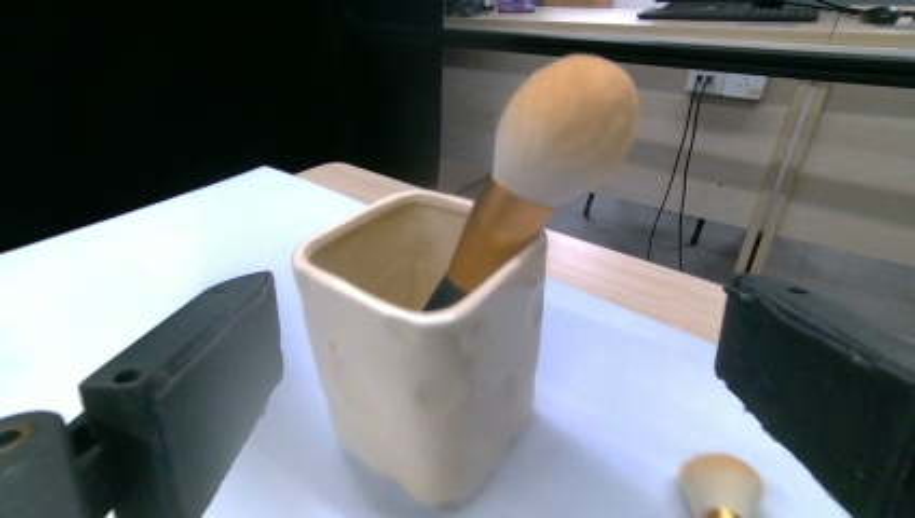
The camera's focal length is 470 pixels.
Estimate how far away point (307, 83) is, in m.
1.18
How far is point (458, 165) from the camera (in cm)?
179.6
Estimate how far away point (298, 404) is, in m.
0.26
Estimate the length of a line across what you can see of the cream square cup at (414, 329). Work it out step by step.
Physical size ≈ 13.3 cm
Edge pixels: (403, 488), (424, 191)
Apparent size = √((424 - 403)² + (488 - 191)²) = 298 px
